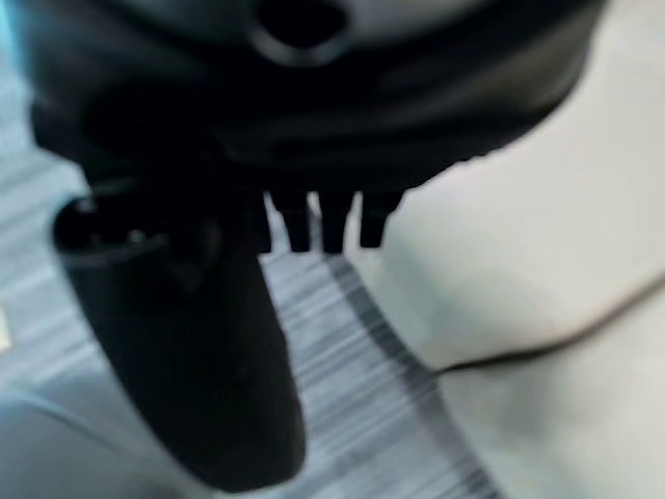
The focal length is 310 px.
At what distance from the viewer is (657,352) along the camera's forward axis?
18.4 cm

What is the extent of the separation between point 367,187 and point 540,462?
29.2 cm

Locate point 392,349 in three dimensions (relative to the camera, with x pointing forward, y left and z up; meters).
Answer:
(0.586, -0.113, -0.167)

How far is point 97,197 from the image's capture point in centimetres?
6.2

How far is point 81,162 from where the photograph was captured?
0.06m

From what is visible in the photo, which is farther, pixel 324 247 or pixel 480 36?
pixel 324 247

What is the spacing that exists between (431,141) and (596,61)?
297mm

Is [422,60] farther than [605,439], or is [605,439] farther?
[605,439]

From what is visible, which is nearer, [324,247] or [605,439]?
[324,247]

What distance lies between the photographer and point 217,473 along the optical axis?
86mm

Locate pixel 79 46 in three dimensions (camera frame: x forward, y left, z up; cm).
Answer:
(4.6, 3.8, 3.2)

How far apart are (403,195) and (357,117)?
4.0cm

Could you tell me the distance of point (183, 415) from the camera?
0.246ft

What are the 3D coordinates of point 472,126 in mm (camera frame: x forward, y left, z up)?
(62, -28, 27)

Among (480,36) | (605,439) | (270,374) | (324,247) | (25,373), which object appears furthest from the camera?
(25,373)

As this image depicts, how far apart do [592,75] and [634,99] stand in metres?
0.04

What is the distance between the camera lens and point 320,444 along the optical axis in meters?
0.54

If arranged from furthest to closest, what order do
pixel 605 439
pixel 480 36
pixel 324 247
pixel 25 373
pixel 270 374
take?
pixel 25 373
pixel 605 439
pixel 324 247
pixel 270 374
pixel 480 36

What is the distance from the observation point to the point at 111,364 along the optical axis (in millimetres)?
68

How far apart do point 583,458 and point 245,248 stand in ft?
0.91

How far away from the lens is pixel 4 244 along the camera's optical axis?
2.459 feet

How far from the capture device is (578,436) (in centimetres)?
21.4

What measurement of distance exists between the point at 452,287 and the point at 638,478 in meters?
0.16
